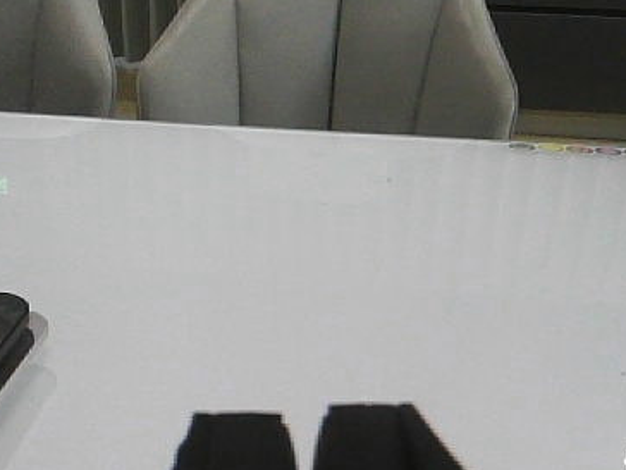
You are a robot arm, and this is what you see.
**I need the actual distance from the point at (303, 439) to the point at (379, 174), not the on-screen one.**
The distance is about 15.3in.

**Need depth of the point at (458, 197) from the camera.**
About 28.4in.

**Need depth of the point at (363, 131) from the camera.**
Maybe 45.3in.

